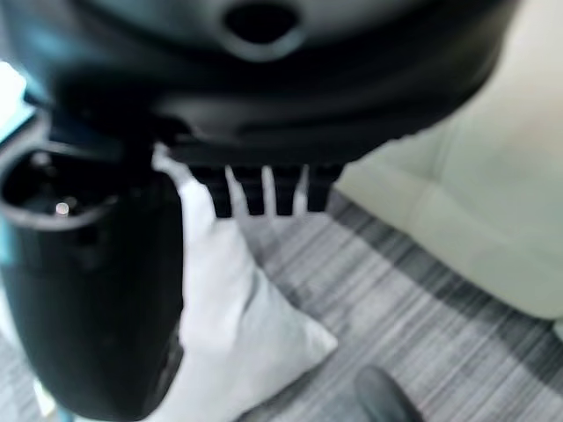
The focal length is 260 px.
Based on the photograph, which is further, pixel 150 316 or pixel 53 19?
pixel 150 316

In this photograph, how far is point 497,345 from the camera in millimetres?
377

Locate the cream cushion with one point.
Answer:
[232,309]

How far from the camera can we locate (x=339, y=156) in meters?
0.08

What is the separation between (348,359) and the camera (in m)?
0.42

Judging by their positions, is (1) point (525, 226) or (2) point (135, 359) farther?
(1) point (525, 226)

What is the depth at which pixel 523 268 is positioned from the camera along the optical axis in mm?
259

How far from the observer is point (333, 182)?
110 millimetres

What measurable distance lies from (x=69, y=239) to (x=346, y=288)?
453 millimetres

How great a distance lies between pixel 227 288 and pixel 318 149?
0.34 meters

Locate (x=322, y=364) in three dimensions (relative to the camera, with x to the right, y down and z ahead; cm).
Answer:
(6.8, 23.3, 42.8)

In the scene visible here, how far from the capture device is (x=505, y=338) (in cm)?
37.7

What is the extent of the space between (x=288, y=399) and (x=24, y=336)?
0.45 meters

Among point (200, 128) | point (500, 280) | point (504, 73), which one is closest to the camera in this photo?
point (200, 128)

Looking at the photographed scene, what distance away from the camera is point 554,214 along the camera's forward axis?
190mm

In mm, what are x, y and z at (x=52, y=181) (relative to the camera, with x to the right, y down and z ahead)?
(-51, -9, 60)

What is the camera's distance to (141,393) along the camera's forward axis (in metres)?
0.08

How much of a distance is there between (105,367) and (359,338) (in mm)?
424
